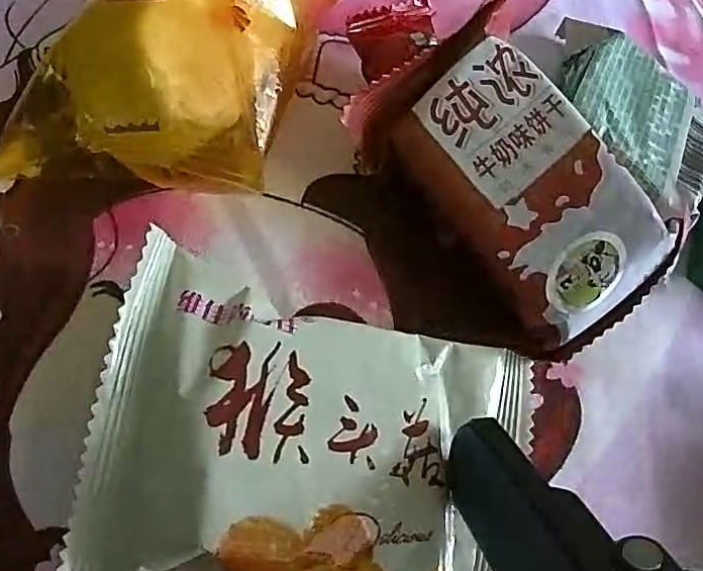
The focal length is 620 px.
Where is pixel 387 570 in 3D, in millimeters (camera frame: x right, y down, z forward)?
(9, 51, 105)

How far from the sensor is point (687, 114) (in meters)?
0.169

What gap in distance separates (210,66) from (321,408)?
0.070 m

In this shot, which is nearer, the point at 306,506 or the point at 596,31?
the point at 306,506

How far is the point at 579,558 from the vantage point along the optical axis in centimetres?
7.8

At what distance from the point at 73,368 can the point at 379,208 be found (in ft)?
0.263

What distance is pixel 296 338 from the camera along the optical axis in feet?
0.372

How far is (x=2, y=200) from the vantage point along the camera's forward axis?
12.3 centimetres

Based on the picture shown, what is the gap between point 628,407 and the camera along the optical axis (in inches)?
5.76

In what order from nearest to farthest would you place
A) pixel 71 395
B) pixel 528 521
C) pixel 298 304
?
pixel 528 521
pixel 71 395
pixel 298 304

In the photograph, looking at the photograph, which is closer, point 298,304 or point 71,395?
point 71,395

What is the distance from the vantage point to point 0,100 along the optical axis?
0.427 ft

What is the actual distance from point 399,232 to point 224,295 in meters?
0.047

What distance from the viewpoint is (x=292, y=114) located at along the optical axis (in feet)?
0.518

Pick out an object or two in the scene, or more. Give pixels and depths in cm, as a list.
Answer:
- white packet (276, 445): 10.5 cm
- yellow wrapper (186, 28): 11.2 cm

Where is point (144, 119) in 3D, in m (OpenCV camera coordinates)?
(-0.039, -0.032, 0.113)

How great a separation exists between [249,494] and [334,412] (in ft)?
0.069

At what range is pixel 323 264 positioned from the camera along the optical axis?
0.140 m
